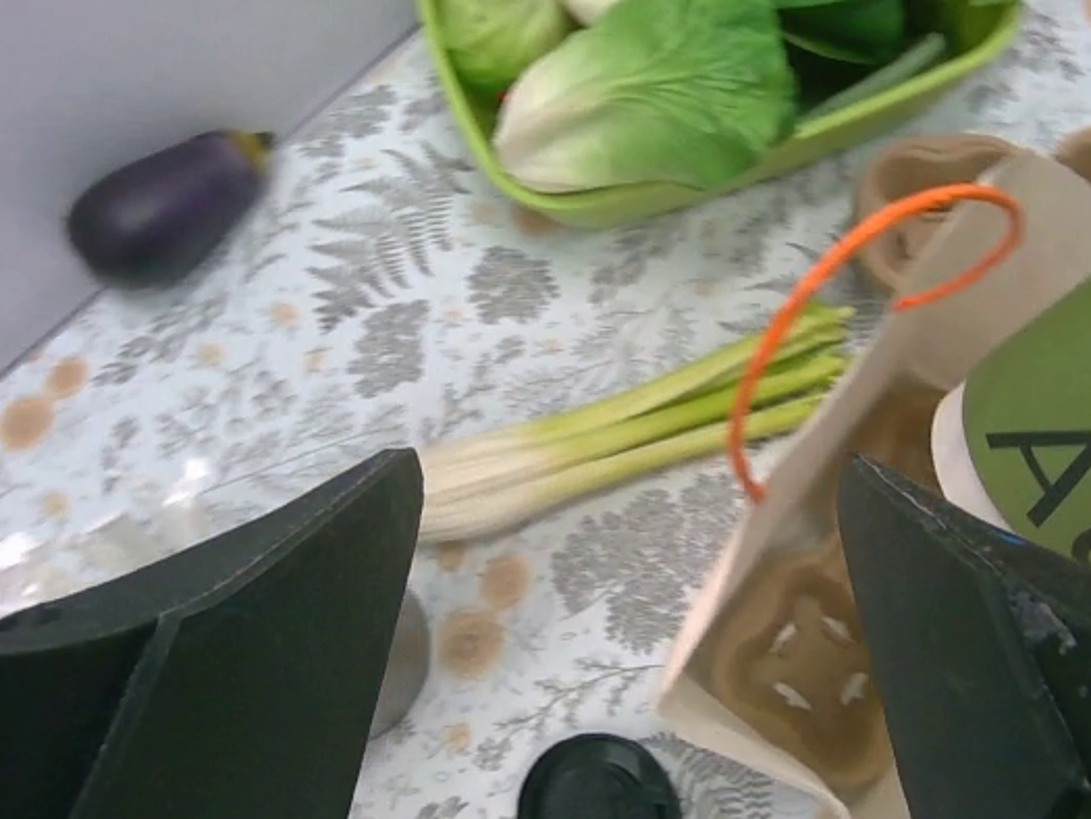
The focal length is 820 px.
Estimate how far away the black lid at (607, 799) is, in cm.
44.7
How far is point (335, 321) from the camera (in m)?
0.558
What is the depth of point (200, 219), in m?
0.547
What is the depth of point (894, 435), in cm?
47.4
